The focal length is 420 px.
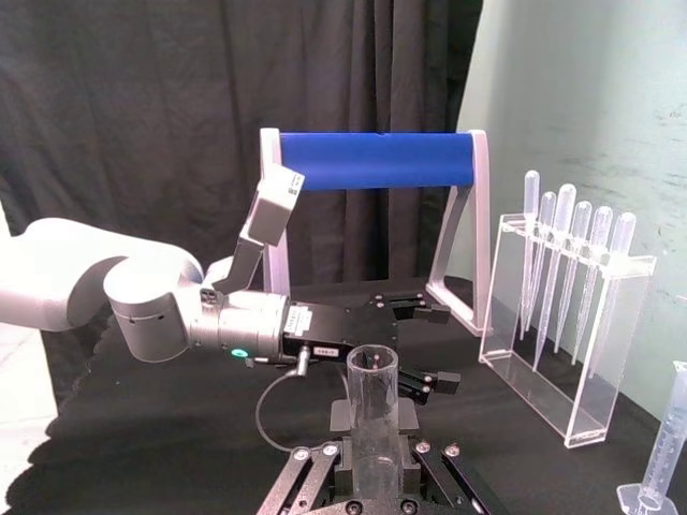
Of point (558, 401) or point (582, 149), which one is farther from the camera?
point (582, 149)

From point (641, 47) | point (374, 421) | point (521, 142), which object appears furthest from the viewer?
point (521, 142)

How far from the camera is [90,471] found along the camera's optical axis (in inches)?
14.61

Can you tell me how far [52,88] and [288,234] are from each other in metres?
0.707

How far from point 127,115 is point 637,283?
1.192 m

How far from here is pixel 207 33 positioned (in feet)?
3.435

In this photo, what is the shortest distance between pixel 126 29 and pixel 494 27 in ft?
3.141

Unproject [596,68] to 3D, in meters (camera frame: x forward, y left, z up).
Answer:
(0.818, -0.486, 0.384)

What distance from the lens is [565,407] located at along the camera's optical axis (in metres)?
0.449

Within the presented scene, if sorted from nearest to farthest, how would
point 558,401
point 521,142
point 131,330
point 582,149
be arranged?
point 131,330 < point 558,401 < point 582,149 < point 521,142

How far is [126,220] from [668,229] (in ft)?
4.180

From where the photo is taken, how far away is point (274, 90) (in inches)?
43.30

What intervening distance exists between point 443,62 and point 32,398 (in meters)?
1.669

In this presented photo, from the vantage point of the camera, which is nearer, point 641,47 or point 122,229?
point 641,47

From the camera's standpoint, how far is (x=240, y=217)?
3.942 feet

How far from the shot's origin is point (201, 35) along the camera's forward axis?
3.441 ft

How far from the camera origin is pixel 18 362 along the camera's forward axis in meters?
1.649

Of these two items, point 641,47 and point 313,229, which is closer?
point 641,47

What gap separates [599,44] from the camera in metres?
0.806

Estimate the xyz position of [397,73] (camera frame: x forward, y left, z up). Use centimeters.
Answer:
(81.6, -9.7, 37.0)

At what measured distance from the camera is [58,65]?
1.063 meters

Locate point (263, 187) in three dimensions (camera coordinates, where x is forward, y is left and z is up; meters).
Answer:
(0.273, 0.054, 0.050)

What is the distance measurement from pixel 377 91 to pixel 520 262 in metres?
0.613
